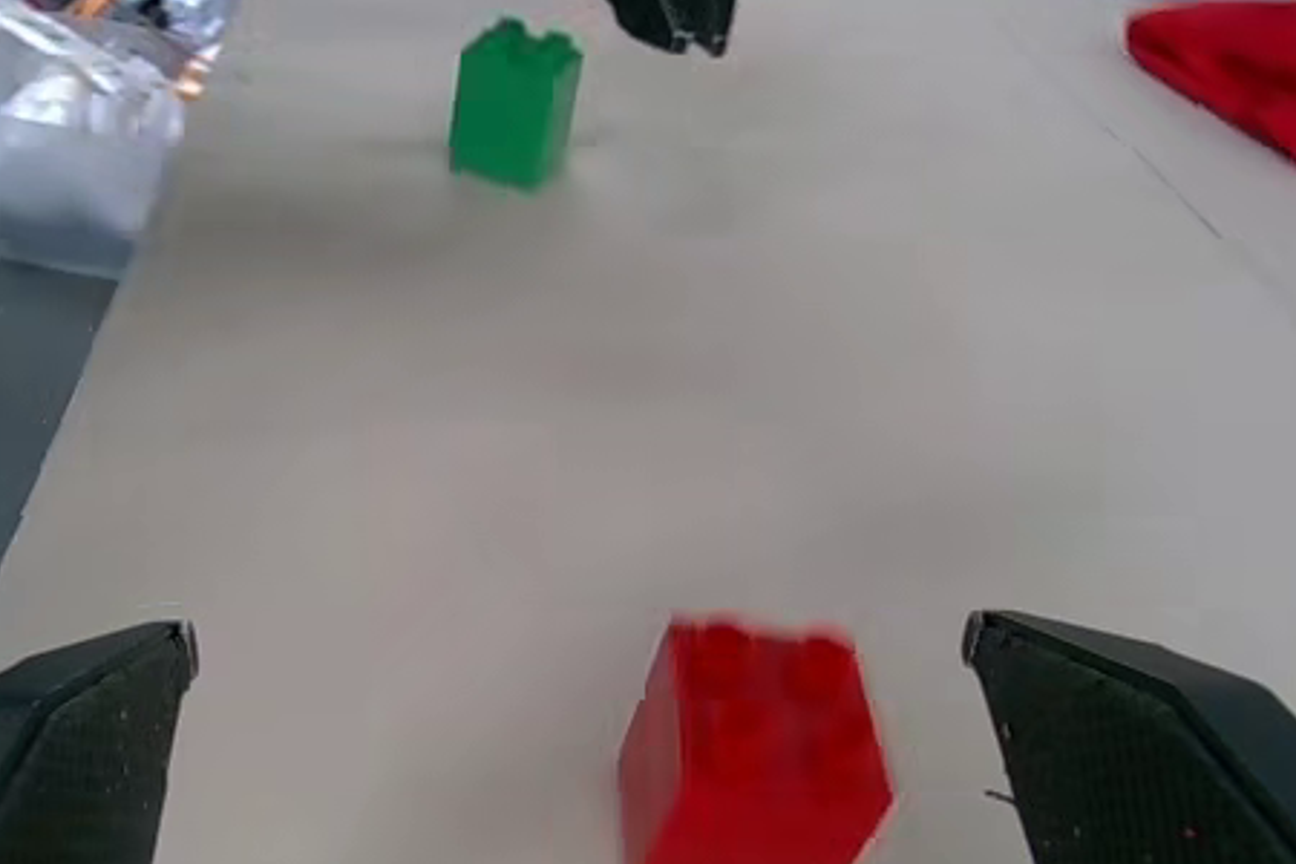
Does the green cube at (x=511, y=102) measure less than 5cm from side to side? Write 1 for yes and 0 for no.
1
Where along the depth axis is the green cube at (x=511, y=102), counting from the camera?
34.7cm
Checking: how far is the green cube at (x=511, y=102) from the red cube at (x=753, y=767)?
25.4cm
